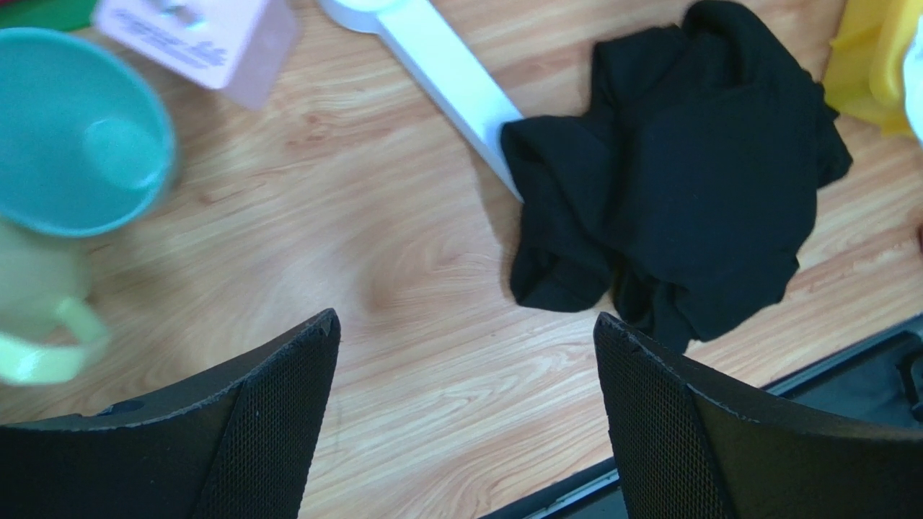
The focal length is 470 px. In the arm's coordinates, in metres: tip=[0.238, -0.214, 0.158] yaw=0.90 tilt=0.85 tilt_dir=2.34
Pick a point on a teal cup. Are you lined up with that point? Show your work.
Teal cup: pixel (76, 140)
Where the gripper would land, going straight down: (432, 284)
Offset right in the image ≈ -0.195 m
Offset up in the image ≈ 0.080 m
Image right, in the arm's axes = (cos(yaw), sin(yaw)) = (cos(0.90), sin(0.90)) = (0.622, 0.783)
Image up, in the arm's axes = (-sin(yaw), cos(yaw)) = (-0.783, 0.622)
Move = offset right · image right + offset up · image up = -0.195 · (0.622, 0.783) + 0.080 · (-0.783, 0.622) = (-0.184, -0.103) m
Goal = tip + move = (0.238, -0.214) + (-0.184, -0.103) = (0.054, -0.317) m
Distance to move = √((-0.184)² + (-0.103)²) = 0.211 m
Lined up (within 0.02 m)? 0.211 ≥ 0.02, so no
